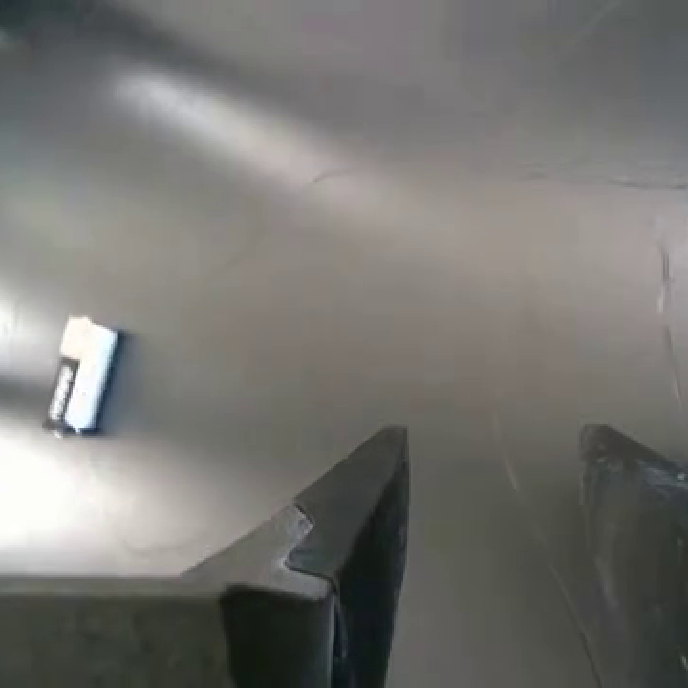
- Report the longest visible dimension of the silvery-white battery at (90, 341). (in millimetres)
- That's around 45 millimetres.
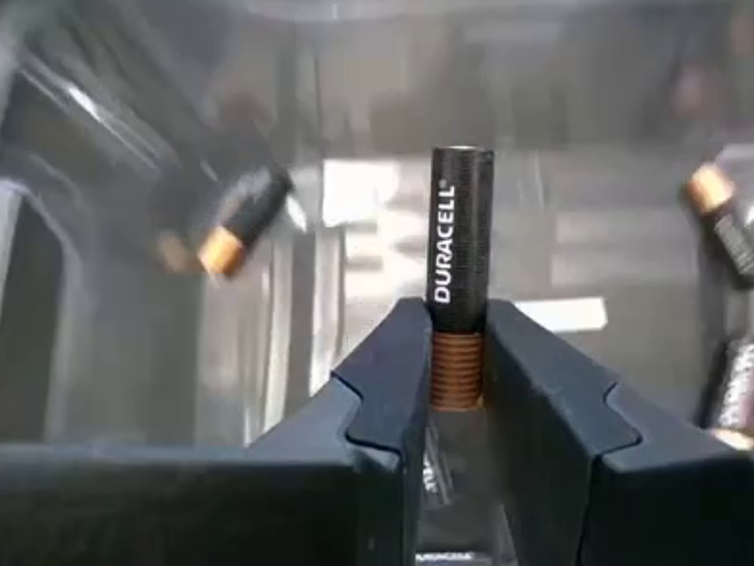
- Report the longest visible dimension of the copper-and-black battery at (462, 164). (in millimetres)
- That's around 41 millimetres.
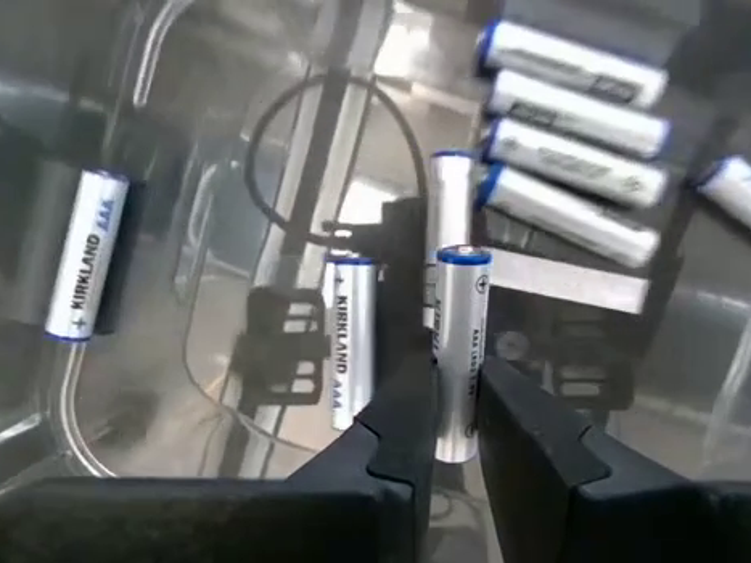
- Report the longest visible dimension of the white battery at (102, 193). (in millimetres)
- That's around 42 millimetres.
